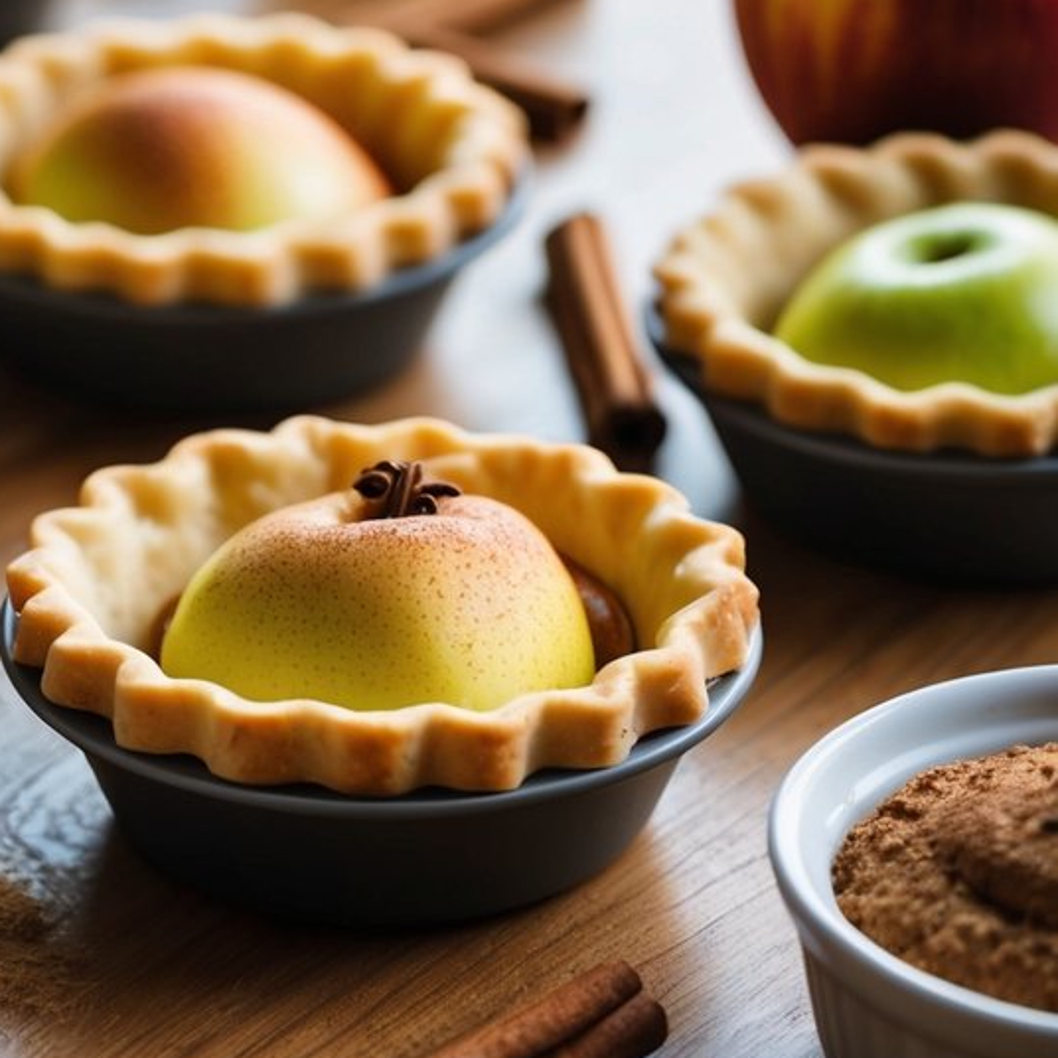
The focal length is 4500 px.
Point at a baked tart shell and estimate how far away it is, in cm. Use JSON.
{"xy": [214, 265], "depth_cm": 81.1}
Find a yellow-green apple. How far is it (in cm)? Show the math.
Position in the image: (381, 601)
Edge pixels: (176, 610), (579, 597)
Size in the image = sqrt((579 - 176)^2 + (610 - 597)^2) = 403 px
Actual size: about 6.3 cm
Distance = focal length * actual size / size in the image = 4500 * 6.3 / 403 = 70.3 cm
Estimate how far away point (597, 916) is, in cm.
70.1
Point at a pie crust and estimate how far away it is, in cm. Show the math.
Position in the image: (253, 474)
Edge pixels: (8, 589), (756, 618)
Size in the image = sqrt((756 - 8)^2 + (618 - 589)^2) = 749 px
Actual size: about 11.9 cm
Distance = focal length * actual size / size in the image = 4500 * 11.9 / 749 = 71.5 cm
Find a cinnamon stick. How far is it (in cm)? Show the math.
Position in the image: (601, 342)
Edge pixels: (567, 218), (636, 464)
Size in the image = sqrt((636 - 567)^2 + (464 - 218)^2) = 255 px
Actual size: about 4.7 cm
Distance = focal length * actual size / size in the image = 4500 * 4.7 / 255 = 82.9 cm
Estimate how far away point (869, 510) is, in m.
0.77
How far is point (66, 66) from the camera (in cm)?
89.0
